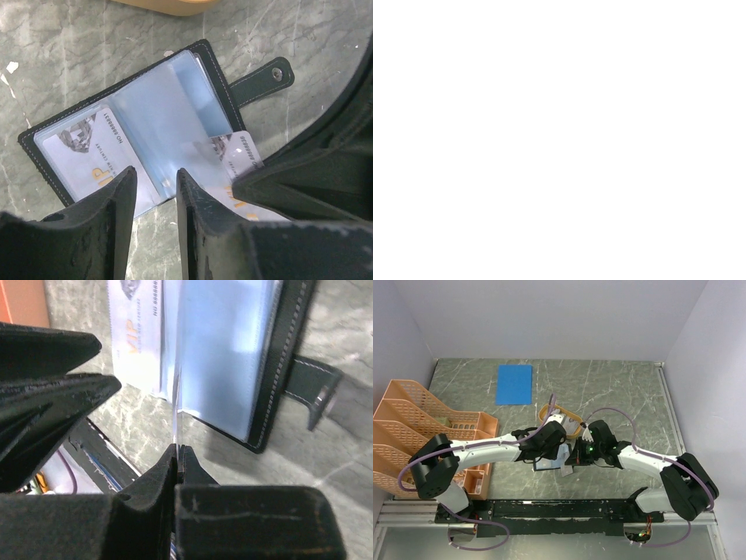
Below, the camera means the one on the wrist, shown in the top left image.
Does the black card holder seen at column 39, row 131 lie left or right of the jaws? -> The answer is left.
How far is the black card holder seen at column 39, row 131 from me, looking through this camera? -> It's 18.0 centimetres away.
